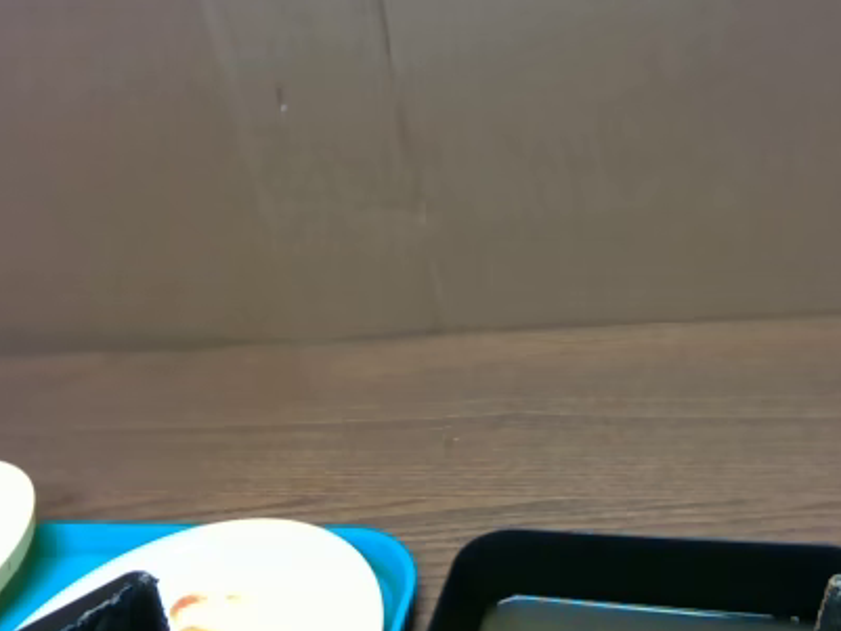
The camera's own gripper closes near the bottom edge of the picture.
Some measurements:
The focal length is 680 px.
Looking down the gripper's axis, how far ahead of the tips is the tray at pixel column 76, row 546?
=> 25.5 centimeters.
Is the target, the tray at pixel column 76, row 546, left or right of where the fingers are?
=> Left.
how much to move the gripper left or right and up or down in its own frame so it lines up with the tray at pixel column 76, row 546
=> 25.2 centimeters to the left / 20.3 centimeters down.
